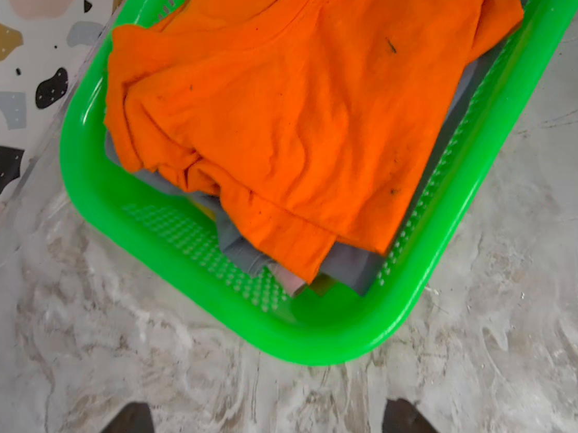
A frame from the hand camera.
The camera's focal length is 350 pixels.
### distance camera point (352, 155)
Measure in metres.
0.227m

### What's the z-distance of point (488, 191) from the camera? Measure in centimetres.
29.0cm

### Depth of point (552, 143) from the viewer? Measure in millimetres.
290mm

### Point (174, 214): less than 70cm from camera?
yes

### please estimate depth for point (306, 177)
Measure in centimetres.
22.7cm

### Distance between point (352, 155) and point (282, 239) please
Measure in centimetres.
6.8cm

